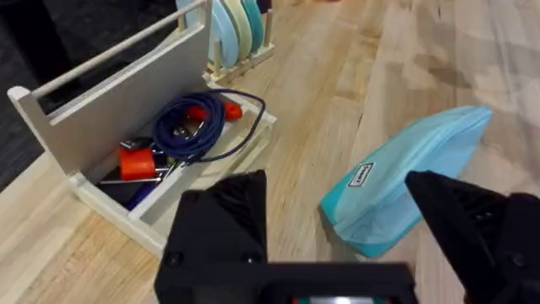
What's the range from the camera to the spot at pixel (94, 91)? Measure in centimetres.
That's 23.4cm.
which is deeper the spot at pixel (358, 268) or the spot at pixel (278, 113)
Probably the spot at pixel (278, 113).
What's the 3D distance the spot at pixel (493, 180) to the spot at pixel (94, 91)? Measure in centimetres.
I get 45.4cm.
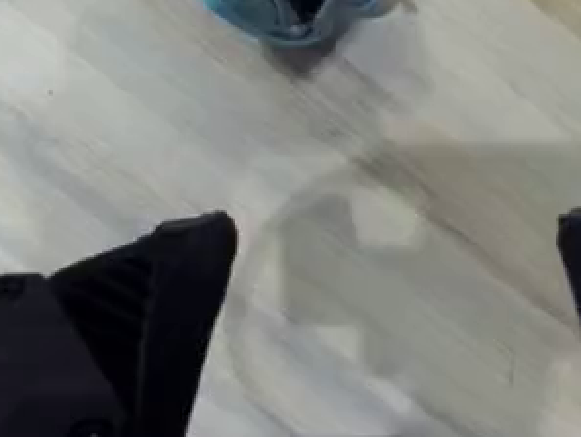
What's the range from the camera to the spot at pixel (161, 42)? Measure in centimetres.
That's 41.6cm.
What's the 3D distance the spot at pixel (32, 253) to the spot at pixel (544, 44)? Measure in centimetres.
I get 31.8cm.
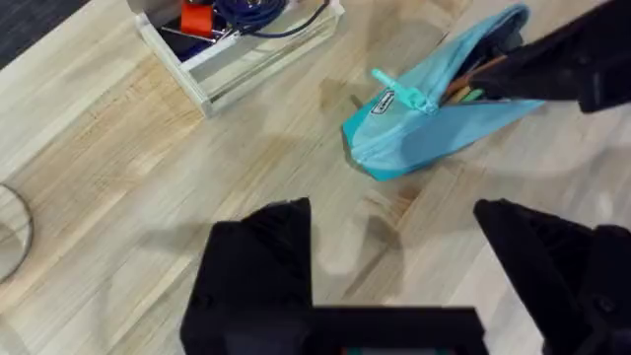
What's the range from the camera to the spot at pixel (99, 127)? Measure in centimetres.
That's 35.9cm.
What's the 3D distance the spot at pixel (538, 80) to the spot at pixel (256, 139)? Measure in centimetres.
I get 26.3cm.
